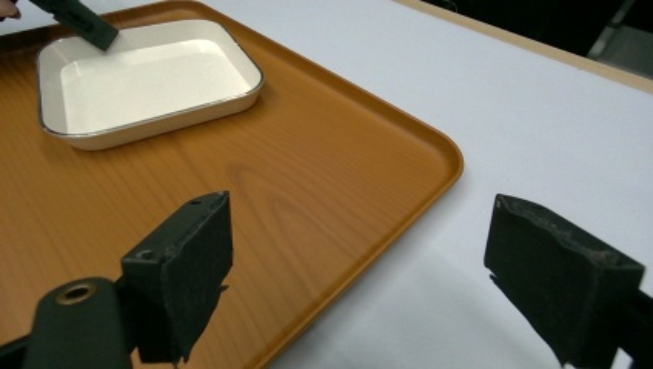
Point column 325, row 59 has a depth from the camera of 337 mm.
The direct distance between point column 83, row 285 and point column 404, row 129 works out to 227 mm.
The estimated distance from point column 458, row 171 to point column 624, row 156 is 152 mm.
The real-world distance between point column 322, row 346 and point column 371, row 329 is approximately 25 mm.
The camera sees point column 458, row 171 at a depth of 218 mm.
Measured from the camera, point column 404, row 129 is 254 mm away.
The depth of point column 83, row 285 is 61 mm.
The distance from the camera to point column 322, row 346 is 154 mm.
